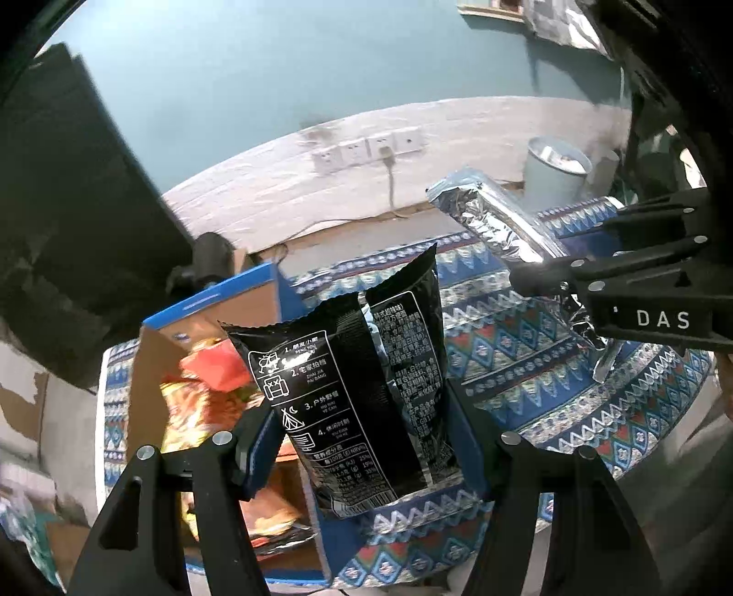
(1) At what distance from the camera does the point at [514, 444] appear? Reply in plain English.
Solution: Seen from the camera, the point at [514, 444] lies at a depth of 6.9 centimeters.
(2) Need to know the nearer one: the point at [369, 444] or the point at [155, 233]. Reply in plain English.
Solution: Measured from the camera, the closer of the point at [369, 444] and the point at [155, 233] is the point at [369, 444].
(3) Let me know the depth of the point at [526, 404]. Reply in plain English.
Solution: As far as I can tell, the point at [526, 404] is 27.2 centimeters from the camera.
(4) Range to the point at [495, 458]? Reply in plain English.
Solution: Looking through the camera, the point at [495, 458] is about 6.7 centimeters away.
